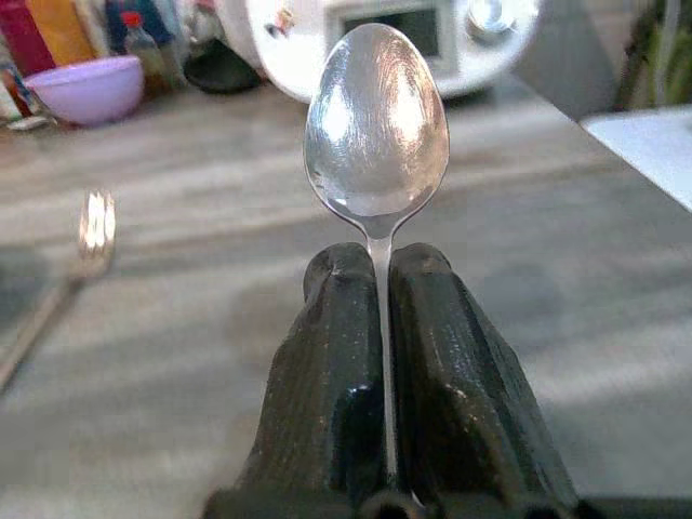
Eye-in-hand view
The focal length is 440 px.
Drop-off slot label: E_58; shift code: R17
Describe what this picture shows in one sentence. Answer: A black two-fingered gripper holds a shiny metal spoon upright above a gray streaked surface, with a fork to the left and a purple bowl and a white appliance in the background.
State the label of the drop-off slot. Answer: E_58
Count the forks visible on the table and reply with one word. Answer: One
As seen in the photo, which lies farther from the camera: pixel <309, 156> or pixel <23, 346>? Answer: Pixel <23, 346>.
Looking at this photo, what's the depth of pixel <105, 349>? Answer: Around 18.9 centimetres.
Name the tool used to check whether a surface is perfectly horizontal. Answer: A spirit level
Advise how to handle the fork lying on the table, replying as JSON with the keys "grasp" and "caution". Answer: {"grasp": "pinch it across the middle of the handle", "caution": "keep the tines pointed away from people"}
